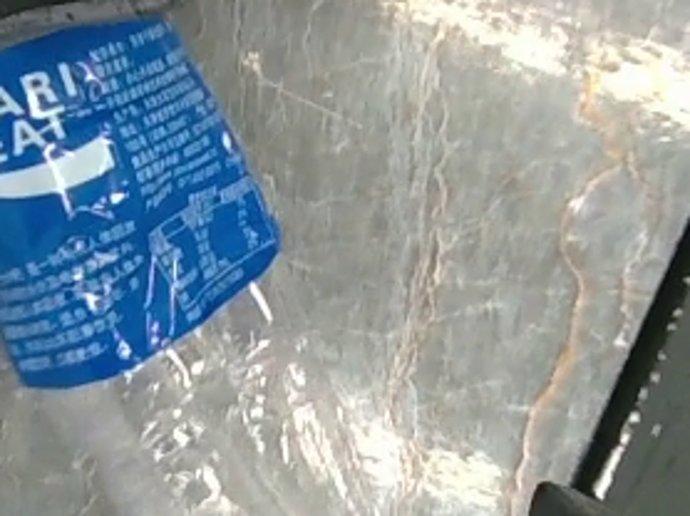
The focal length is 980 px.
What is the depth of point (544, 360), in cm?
26.7
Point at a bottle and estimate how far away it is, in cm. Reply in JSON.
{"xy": [112, 224], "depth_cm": 17.6}
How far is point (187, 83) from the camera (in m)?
0.19
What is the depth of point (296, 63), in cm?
24.1
